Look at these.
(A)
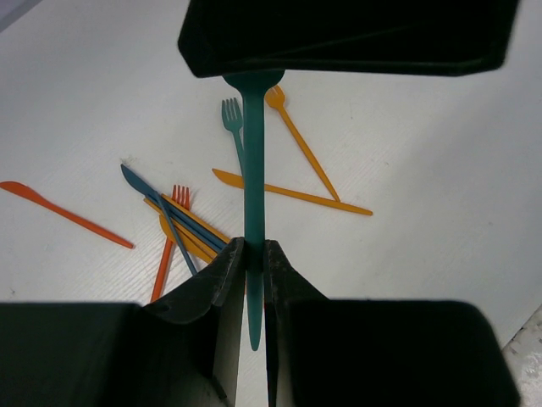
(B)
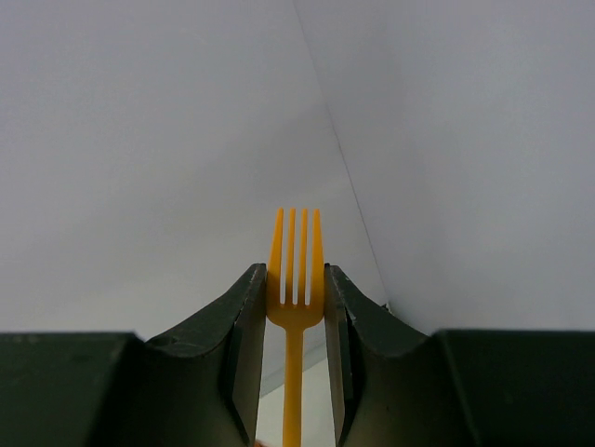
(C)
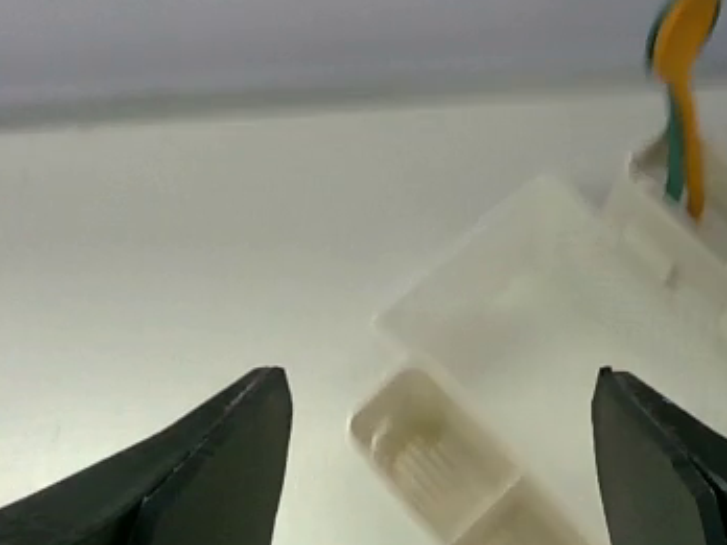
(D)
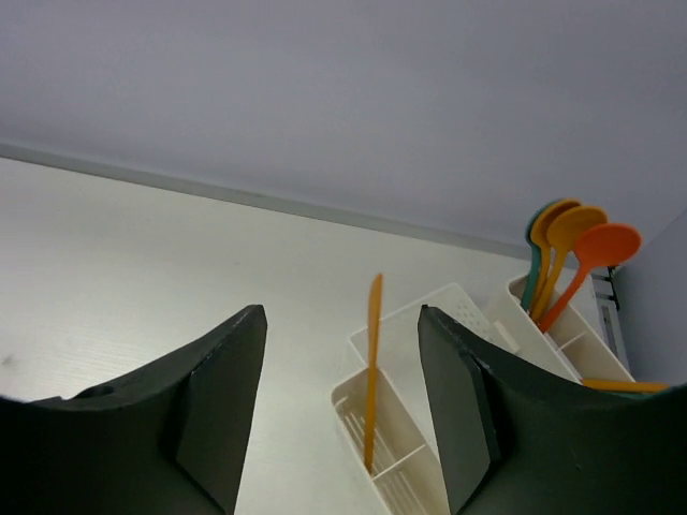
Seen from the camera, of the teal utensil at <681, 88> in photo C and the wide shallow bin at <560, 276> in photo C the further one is the wide shallow bin.
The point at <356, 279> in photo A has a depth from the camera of thirty-six centimetres.
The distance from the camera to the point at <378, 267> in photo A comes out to thirty-six centimetres.
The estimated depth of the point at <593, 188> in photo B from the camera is sixteen centimetres.
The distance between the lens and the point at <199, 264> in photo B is thirty-nine centimetres.
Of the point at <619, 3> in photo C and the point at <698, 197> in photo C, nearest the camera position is the point at <698, 197> in photo C.
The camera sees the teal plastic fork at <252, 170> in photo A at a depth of thirteen centimetres.
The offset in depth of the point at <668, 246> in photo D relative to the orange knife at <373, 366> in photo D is twenty centimetres.
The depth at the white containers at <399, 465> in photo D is twenty-eight centimetres.
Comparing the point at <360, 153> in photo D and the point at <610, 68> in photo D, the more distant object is the point at <360, 153> in photo D.
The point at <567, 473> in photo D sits five centimetres from the camera.
